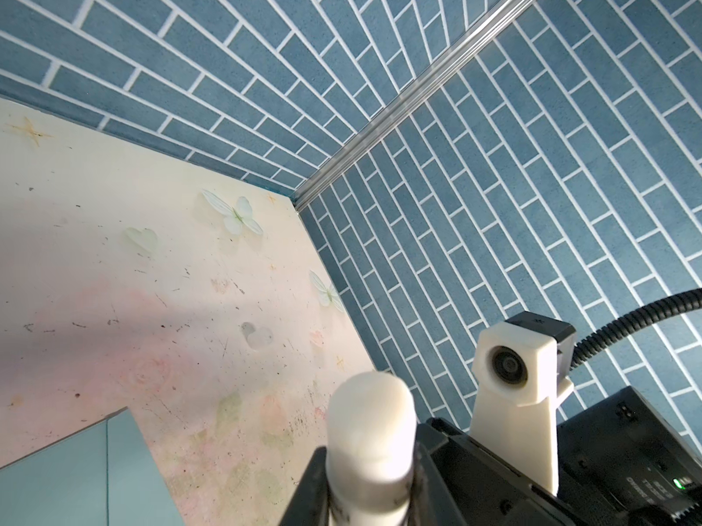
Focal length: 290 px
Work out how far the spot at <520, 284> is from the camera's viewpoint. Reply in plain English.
The camera depth at the spot at <520, 284> is 58.3 cm.
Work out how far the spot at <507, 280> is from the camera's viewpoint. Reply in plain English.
The camera depth at the spot at <507, 280> is 59.4 cm.
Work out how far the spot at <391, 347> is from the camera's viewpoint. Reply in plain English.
The camera depth at the spot at <391, 347> is 70.8 cm.
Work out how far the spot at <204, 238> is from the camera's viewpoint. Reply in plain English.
The camera depth at the spot at <204, 238> is 45.8 cm.
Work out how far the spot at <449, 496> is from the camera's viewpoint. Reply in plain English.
The camera depth at the spot at <449, 496> is 6.6 cm.
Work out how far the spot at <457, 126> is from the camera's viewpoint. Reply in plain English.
The camera depth at the spot at <457, 126> is 64.9 cm.
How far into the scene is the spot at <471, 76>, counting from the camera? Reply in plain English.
The camera depth at the spot at <471, 76> is 63.9 cm.
